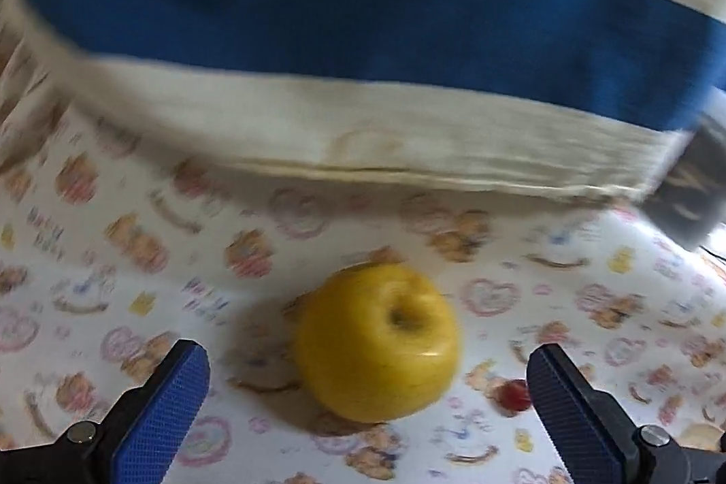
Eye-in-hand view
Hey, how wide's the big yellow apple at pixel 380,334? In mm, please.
~83 millimeters

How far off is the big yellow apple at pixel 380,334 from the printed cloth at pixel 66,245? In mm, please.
~222 millimeters

